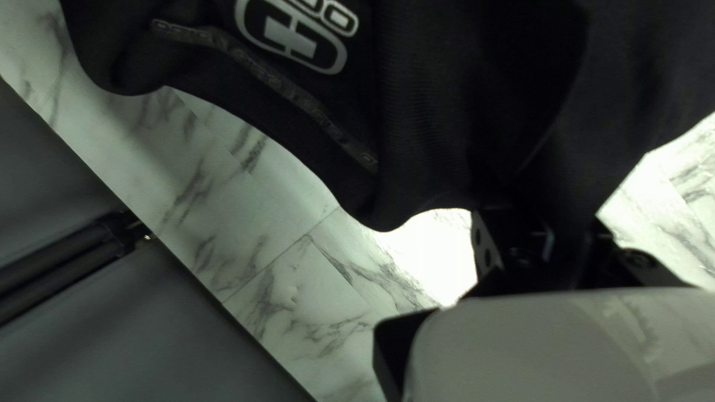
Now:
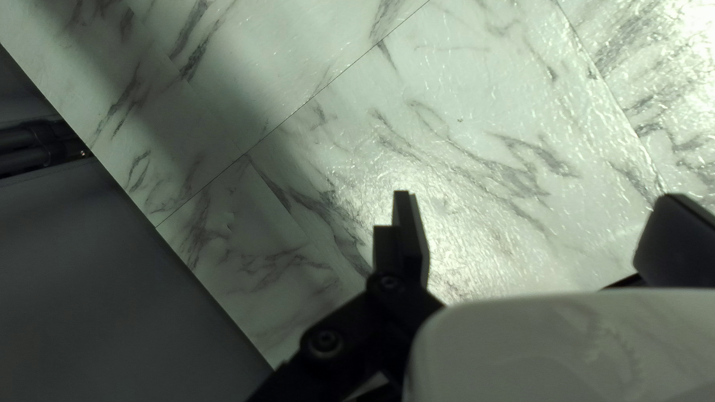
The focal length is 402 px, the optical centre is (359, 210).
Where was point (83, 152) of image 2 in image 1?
[147, 237]
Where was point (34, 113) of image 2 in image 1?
[103, 208]
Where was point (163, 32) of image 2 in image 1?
[225, 131]
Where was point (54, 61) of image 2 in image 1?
[122, 161]
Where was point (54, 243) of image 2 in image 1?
[137, 333]
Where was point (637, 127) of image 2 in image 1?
[687, 194]
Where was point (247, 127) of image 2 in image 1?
[307, 210]
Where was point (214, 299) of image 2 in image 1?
[280, 366]
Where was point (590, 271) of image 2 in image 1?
hidden
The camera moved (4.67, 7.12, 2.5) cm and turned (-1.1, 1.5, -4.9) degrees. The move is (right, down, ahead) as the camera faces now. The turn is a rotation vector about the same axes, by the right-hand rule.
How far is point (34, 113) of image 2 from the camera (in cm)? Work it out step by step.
In image 1: (103, 208)
Lens distortion: small
Corrected for the turn = (103, 208) rotated by (1.1, -1.5, 4.9) degrees = (89, 177)
Shift in y = 177 - 113 = 64 px
Pixels from centre = 177 - 210 = -33 px
Depth = (focal length * move down - pixels from centre * move ahead) / shift = (402 * 7.12 - (-33) * 2.5) / 64 = (2862.24 - (-82.5)) / 64 = 2944.74 / 64 = 46.0 cm
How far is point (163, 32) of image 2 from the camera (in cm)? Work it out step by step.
In image 1: (225, 131)
Lens distortion: small
Corrected for the turn = (225, 131) rotated by (1.1, -1.5, 4.9) degrees = (220, 110)
Shift in y = 110 - 32 = 78 px
Pixels from centre = 110 - 210 = -100 px
Depth = (focal length * move down - pixels from centre * move ahead) / shift = (402 * 7.12 - (-100) * 2.5) / 78 = (2862.24 - (-250)) / 78 = 3112.24 / 78 = 39.9 cm
